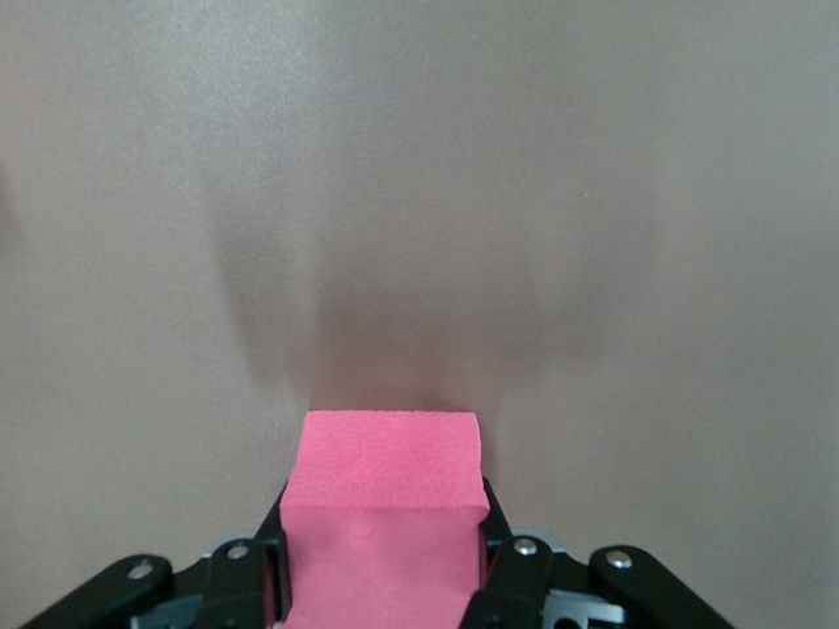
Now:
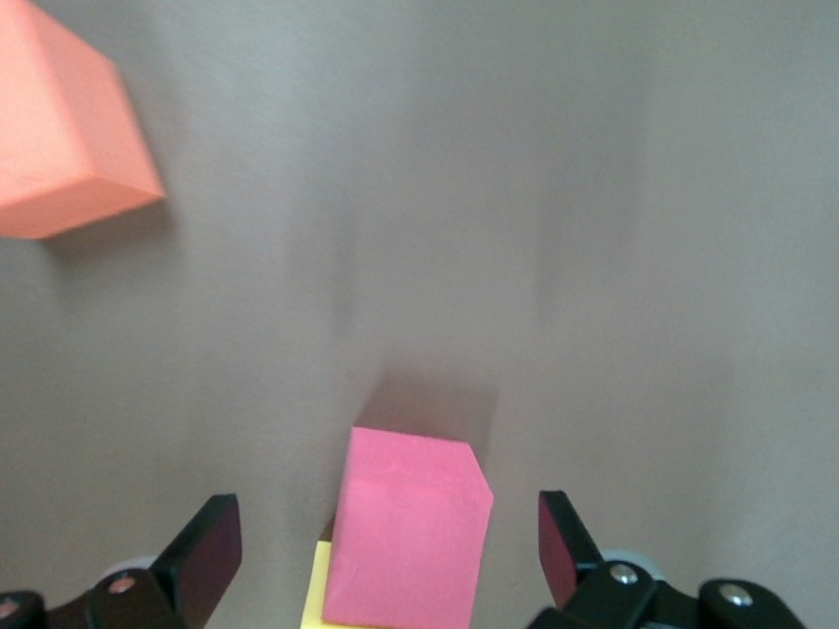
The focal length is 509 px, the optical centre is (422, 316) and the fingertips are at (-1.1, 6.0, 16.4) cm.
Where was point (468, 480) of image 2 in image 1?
[454, 476]
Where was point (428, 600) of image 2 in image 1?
out of view
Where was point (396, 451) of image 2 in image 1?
[364, 442]
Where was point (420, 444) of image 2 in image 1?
[401, 424]
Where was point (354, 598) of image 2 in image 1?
out of view
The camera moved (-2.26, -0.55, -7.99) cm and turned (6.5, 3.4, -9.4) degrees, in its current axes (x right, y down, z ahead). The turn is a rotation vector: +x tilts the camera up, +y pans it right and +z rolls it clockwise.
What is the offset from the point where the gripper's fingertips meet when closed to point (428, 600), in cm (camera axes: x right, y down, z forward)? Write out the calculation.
In image 1: out of view, so can't triangulate
Depth ≈ 18.7 cm
Right of the camera ≈ 0.2 cm
Down from the camera ≈ 10.6 cm
Offset = (right, down, depth) - fingertips = (0.2, 10.6, 18.7) - (-1.1, 6.0, 16.4) = (1.3, 4.6, 2.3) cm
Between the fingers? no
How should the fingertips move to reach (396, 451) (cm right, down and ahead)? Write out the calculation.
In image 1: (364, 442)
Lens distortion: small
Corrected for the turn = (364, 442) rotated by (-6.5, -3.4, 9.4) degrees = (305, 492)
Disparity in x = 305 - 396 = -91 px
Pixels from centre = 305 - 422 = -117 px
Depth = (focal length * move right - pixels from centre * move ahead) / disparity = (509 * (-2.26) - (-117) * (-7.99)) / (-91) = (-1150.34 - 934.83) / (-91) = -2085.17 / (-91) = 22.9 cm
Right of the camera = (x - centre x) * depth / focal length = (396 - 422) * 22.9 / 509 = -1.2 cm
Down from the camera = (y - centre y) * depth / focal length = (451 - 316) * 22.9 / 509 = 6.1 cm
Offset = (right, down, depth) - fingertips = (-1.2, 6.1, 22.9) - (-1.1, 6.0, 16.4) = (-0.1, 0.1, 6.5) cm
Between the fingers? no
